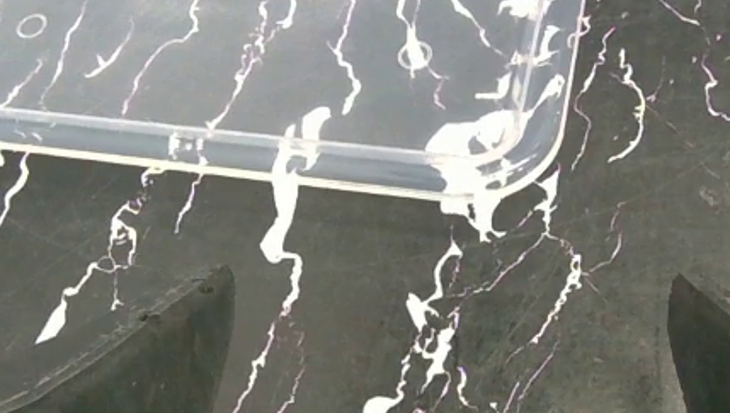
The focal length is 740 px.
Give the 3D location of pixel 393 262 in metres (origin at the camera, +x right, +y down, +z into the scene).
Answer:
(0.009, 0.015, 0.204)

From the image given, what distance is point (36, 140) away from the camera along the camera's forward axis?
25.2cm

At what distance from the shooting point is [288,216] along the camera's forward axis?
0.219 metres

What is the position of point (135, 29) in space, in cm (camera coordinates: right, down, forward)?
(-7.9, -6.2, 26.8)

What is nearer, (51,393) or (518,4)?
(51,393)

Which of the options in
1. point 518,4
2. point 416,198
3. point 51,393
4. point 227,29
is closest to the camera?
point 51,393

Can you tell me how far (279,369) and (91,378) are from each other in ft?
0.336

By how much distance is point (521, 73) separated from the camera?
0.222 metres

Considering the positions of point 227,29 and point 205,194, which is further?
point 227,29

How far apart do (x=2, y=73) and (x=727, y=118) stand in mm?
241

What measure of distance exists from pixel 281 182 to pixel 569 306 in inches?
3.65

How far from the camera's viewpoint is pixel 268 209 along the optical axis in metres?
0.222

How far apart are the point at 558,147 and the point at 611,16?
0.051m

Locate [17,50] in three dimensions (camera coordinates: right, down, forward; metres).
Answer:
(-0.122, -0.056, 0.276)

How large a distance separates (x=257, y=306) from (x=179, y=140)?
0.212ft

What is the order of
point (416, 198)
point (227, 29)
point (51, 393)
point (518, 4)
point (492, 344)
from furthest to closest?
point (227, 29)
point (518, 4)
point (416, 198)
point (492, 344)
point (51, 393)

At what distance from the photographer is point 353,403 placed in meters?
0.189

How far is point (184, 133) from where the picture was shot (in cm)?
24.1

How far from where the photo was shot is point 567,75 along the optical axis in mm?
218

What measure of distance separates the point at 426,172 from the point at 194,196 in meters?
0.071

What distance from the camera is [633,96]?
0.210m

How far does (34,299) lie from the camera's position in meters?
0.227

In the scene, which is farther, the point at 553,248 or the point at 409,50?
the point at 409,50
